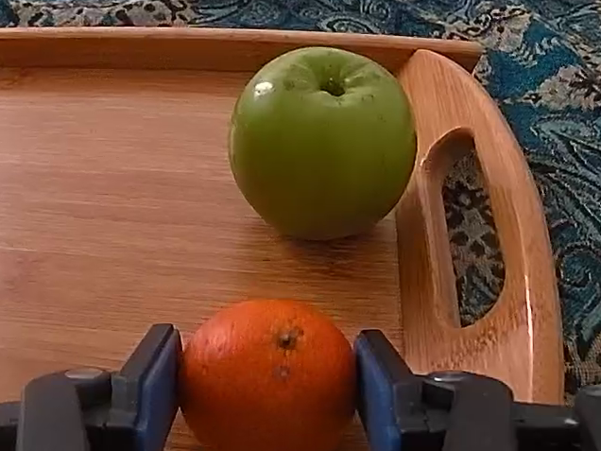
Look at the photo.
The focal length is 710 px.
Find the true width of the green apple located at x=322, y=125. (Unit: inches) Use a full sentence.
The width across the green apple located at x=322, y=125 works out to 2.2 inches.
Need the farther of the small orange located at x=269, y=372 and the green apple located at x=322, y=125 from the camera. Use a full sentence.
In this photo, of the small orange located at x=269, y=372 and the green apple located at x=322, y=125, the more distant one is the green apple.
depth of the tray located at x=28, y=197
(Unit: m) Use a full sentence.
The tray located at x=28, y=197 lies at roughly 0.241 metres from the camera.
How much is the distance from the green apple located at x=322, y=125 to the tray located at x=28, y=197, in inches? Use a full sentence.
The direct distance between the green apple located at x=322, y=125 and the tray located at x=28, y=197 works out to 4.4 inches.
